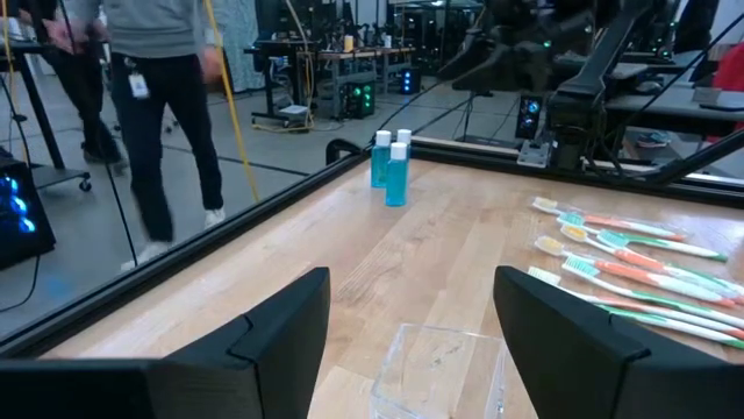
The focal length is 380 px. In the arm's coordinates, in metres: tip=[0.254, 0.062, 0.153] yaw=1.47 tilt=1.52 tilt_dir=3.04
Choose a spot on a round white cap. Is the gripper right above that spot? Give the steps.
Round white cap: at (399, 149)
Spot straight below the gripper: below the image
Error right in the image ≈ 0.022 m
Error up in the image ≈ 0.421 m
Image right, in the arm's axes = (cos(yaw), sin(yaw)) = (cos(1.47), sin(1.47)) = (0.101, 0.995)
Image up, in the arm's axes = (-sin(yaw), cos(yaw)) = (-0.995, 0.101)
Move = error right * image right + error up * image up = 0.022 * (0.101, 0.995) + 0.421 * (-0.995, 0.101) = (-0.417, 0.064) m
Goal = tip + move = (0.254, 0.062) + (-0.417, 0.064) = (-0.163, 0.126) m
Length of the move = sqrt((-0.417)^2 + 0.064^2) = 0.422 m
Lined up (within 0.02 m)? 0.422 >= 0.02, so no
